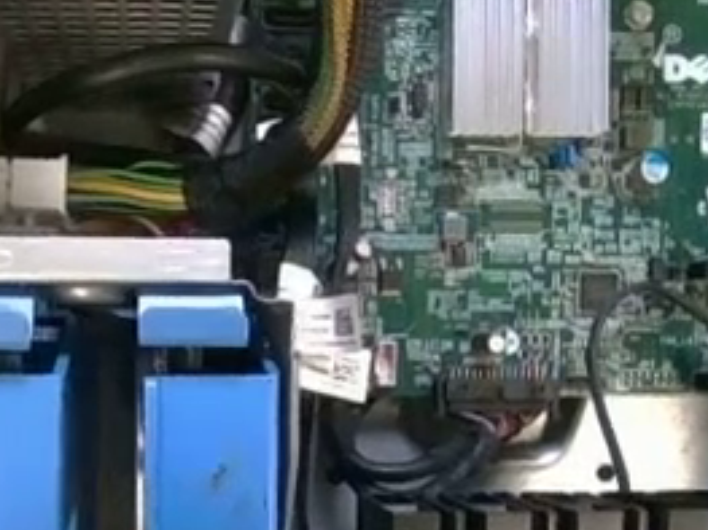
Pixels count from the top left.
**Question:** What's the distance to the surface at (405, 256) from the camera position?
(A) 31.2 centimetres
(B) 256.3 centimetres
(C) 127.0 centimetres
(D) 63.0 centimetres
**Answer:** (A)

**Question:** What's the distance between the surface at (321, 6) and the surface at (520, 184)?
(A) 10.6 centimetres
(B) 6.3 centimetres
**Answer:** (A)

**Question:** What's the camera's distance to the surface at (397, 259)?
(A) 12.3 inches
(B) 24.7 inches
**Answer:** (A)

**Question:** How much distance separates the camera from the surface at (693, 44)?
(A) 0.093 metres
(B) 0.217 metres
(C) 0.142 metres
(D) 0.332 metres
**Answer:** (D)

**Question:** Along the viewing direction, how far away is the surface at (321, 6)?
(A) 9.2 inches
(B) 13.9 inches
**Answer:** (A)

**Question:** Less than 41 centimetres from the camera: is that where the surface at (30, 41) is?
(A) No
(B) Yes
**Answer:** (B)

